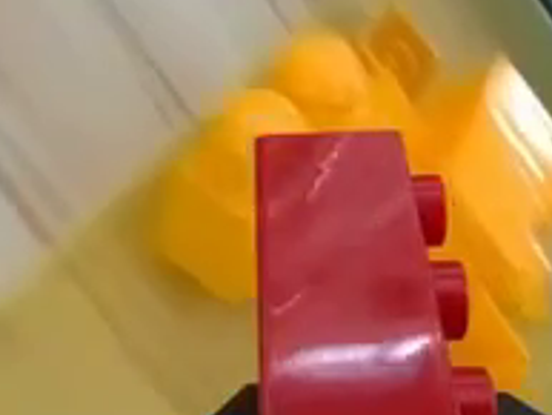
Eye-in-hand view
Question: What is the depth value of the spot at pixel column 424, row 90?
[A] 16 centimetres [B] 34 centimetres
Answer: [B]

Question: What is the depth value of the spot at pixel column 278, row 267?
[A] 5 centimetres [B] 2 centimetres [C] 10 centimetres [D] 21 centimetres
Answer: [C]

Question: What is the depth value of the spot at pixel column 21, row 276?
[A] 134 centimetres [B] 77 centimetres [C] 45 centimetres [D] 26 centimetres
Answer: [D]

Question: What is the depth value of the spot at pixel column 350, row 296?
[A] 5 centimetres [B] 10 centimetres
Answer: [B]

